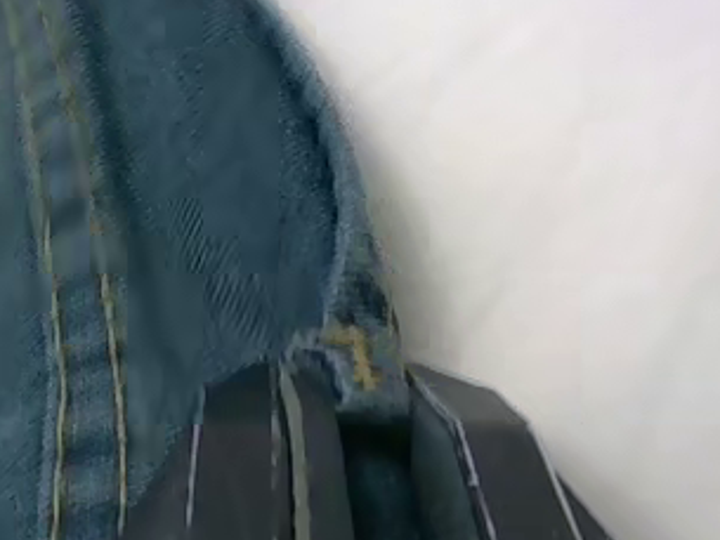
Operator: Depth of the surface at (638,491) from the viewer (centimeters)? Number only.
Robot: 9.2
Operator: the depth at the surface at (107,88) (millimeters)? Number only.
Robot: 124
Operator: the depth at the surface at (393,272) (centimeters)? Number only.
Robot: 11.4
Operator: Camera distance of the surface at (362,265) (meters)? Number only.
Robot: 0.097
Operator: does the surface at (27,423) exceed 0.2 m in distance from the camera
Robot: no
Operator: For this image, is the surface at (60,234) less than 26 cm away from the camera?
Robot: yes
